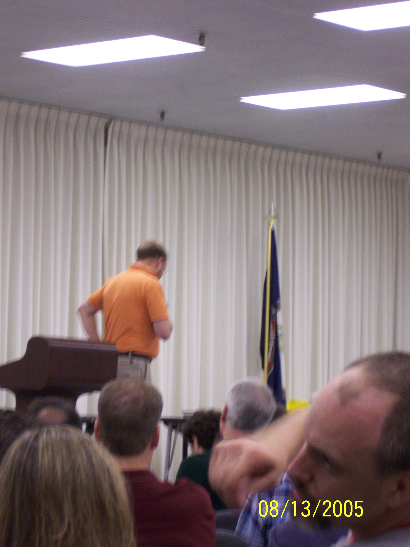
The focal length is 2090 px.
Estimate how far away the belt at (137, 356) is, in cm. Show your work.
Edge pixels: (119, 353), (151, 358)
True span ≈ 20.1 cm
Span in the image = √((151 − 119)² + (358 − 353)²) = 32 px
Depth = focal length × true span ÷ span in the image = 2090 × 20.1 ÷ 32 = 1312.8 cm
